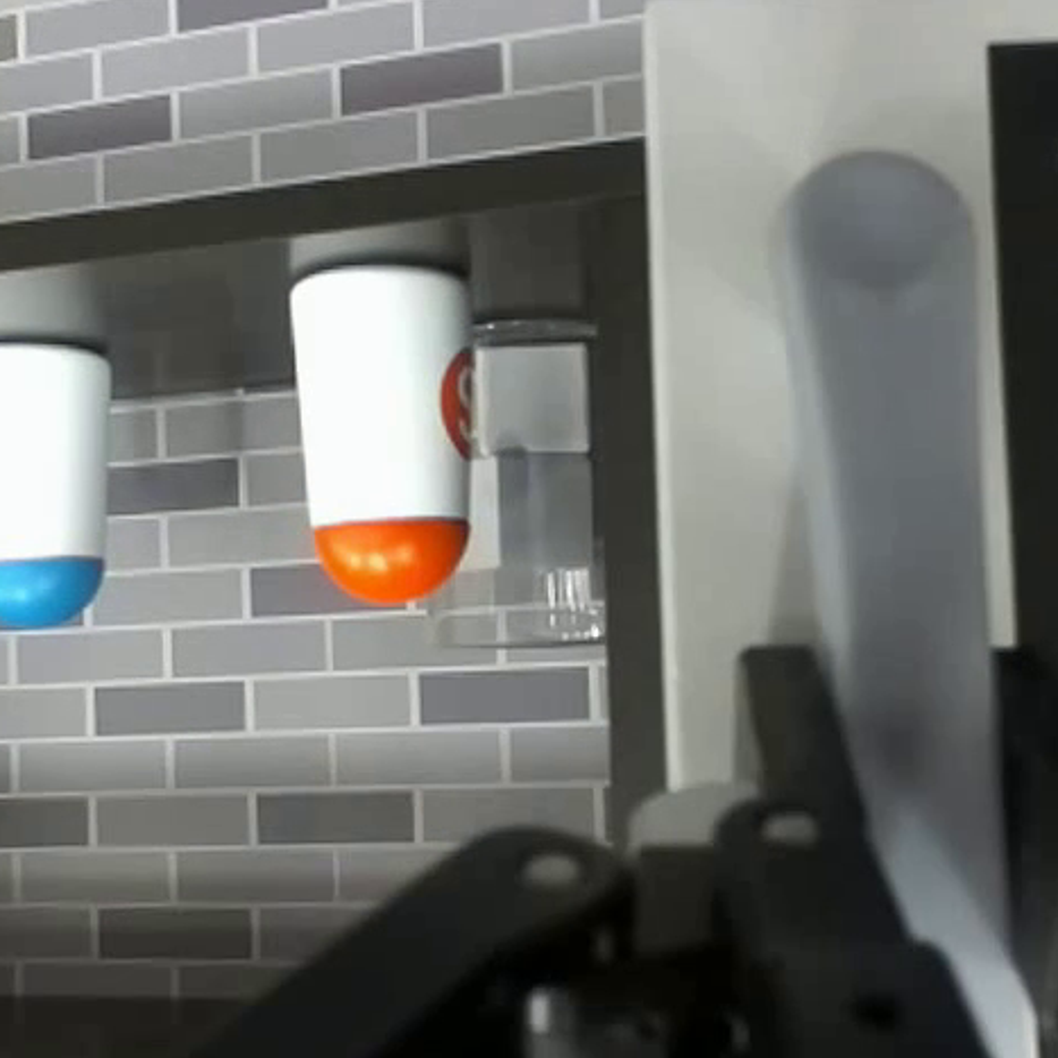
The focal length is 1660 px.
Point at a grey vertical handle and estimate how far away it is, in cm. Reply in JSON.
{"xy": [871, 227], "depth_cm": 16.0}
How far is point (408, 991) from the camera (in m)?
0.106
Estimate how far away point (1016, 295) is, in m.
0.178
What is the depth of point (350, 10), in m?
0.408
